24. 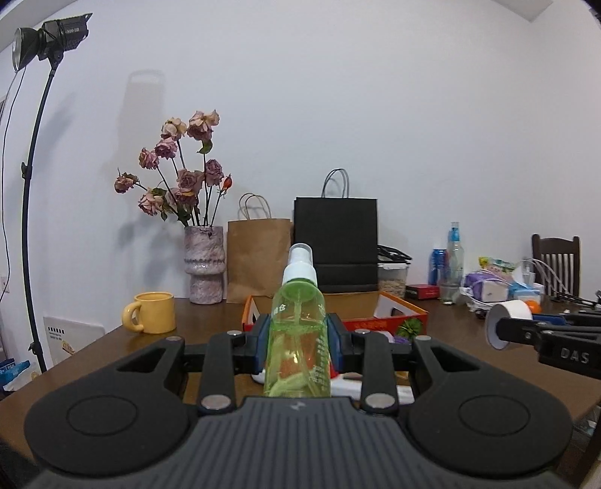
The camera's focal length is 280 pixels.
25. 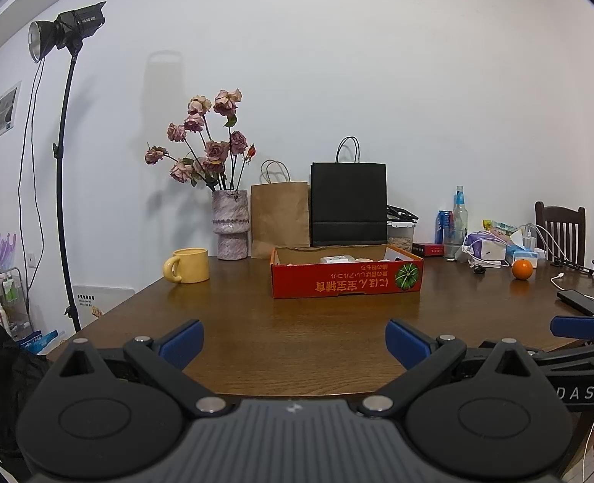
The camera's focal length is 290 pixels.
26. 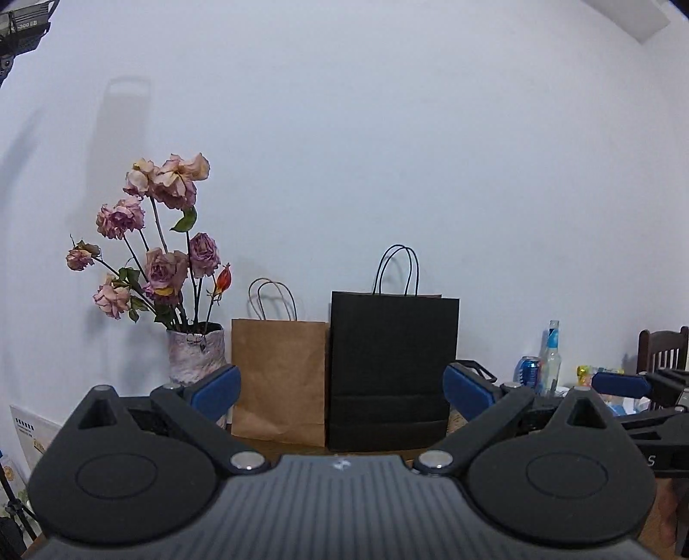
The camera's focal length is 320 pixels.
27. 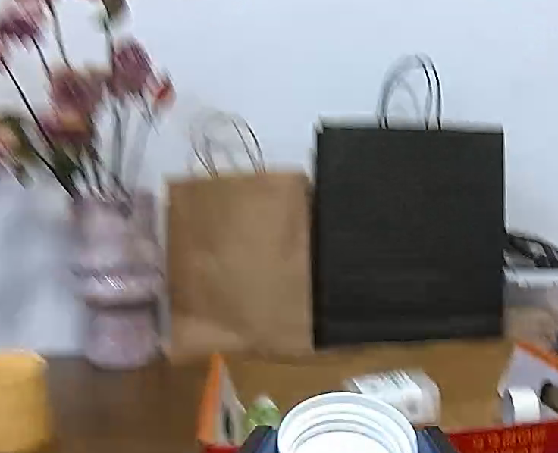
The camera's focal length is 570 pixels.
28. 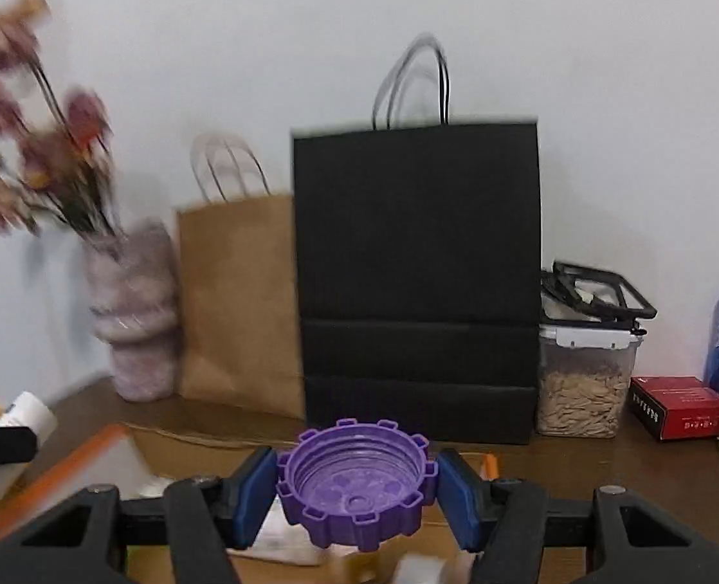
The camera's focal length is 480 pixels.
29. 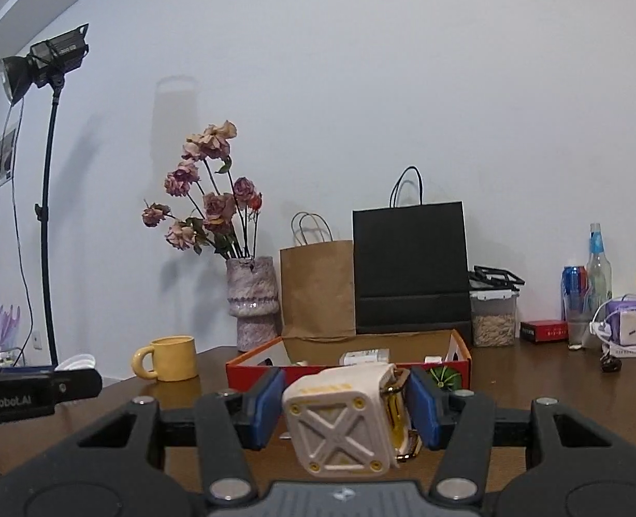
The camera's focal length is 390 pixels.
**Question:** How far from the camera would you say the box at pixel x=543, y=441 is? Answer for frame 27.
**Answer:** 349 millimetres or so.

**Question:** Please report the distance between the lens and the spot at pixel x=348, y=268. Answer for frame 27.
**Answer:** It's roughly 730 millimetres from the lens.

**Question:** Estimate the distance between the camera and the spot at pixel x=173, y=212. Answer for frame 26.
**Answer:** Depth: 665 millimetres.

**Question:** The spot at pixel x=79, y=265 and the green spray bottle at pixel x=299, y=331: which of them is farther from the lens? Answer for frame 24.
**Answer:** The spot at pixel x=79, y=265, I'd say.

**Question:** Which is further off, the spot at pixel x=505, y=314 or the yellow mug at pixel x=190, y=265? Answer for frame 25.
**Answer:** My answer is the yellow mug at pixel x=190, y=265.

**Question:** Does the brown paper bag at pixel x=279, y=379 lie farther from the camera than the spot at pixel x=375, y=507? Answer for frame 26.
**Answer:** Yes.

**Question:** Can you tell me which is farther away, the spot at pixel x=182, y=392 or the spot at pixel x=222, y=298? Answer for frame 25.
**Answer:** The spot at pixel x=222, y=298, by depth.

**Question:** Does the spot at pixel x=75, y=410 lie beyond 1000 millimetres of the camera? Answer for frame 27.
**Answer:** No.

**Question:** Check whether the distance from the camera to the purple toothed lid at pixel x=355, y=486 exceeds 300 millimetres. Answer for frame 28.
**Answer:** No.

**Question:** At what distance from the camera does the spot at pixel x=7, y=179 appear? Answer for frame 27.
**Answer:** 849 millimetres from the camera.

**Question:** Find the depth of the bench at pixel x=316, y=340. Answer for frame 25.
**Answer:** 392 millimetres, roughly.

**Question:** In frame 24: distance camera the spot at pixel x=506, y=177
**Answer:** 948 millimetres or so.

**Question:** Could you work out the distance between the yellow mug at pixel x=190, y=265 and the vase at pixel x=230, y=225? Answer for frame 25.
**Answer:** Just about 283 millimetres.

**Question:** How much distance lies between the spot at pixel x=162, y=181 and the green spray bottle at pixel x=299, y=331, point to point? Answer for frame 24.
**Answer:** Roughly 949 millimetres in a straight line.

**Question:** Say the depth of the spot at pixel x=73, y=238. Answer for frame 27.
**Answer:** 742 millimetres, roughly.

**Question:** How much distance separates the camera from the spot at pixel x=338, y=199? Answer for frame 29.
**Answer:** That's 992 millimetres.

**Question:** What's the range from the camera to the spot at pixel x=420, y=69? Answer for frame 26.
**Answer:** The camera is 694 millimetres from the spot at pixel x=420, y=69.

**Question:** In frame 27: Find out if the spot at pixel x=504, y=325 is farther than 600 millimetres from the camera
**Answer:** Yes.

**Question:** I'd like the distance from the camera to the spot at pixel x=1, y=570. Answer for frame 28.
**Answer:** Close to 46 millimetres.

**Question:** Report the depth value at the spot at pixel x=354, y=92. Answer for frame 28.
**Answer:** Maybe 552 millimetres.

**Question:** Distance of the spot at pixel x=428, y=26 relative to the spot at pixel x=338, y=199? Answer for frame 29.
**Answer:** Approximately 572 millimetres.

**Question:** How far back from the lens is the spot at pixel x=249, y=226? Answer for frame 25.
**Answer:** The depth is 992 millimetres.

